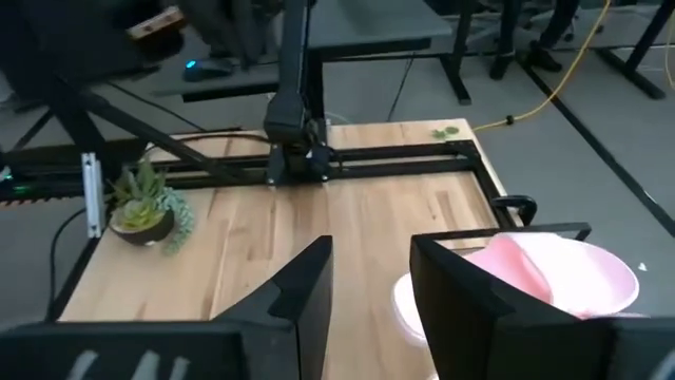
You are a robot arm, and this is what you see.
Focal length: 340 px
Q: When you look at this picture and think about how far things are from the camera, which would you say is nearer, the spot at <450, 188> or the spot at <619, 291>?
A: The spot at <619, 291>, I think.
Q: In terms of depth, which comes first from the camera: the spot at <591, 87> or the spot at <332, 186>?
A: The spot at <332, 186> is closer.
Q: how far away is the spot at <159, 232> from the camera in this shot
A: The spot at <159, 232> sits about 59 cm away.
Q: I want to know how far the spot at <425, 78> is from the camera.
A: The depth is 268 cm.
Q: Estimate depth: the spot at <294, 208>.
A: Around 66 cm.
